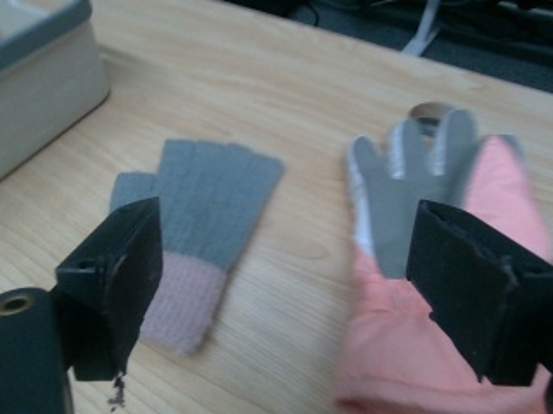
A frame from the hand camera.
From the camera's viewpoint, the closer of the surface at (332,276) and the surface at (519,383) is the surface at (519,383).
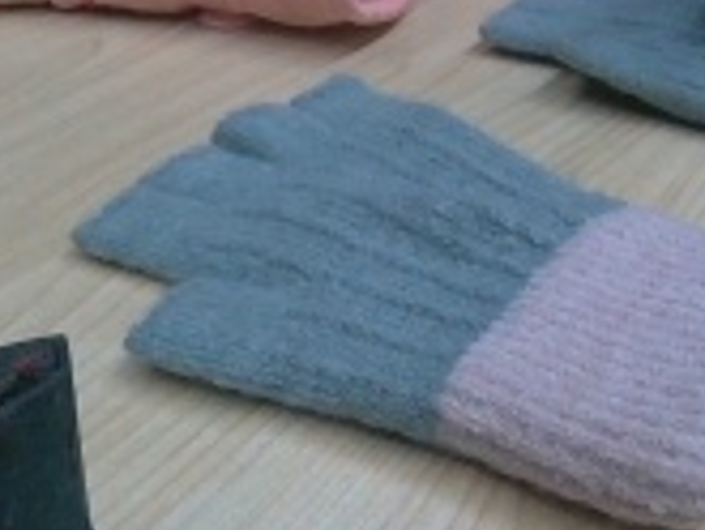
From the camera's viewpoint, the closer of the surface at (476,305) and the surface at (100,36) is the surface at (476,305).
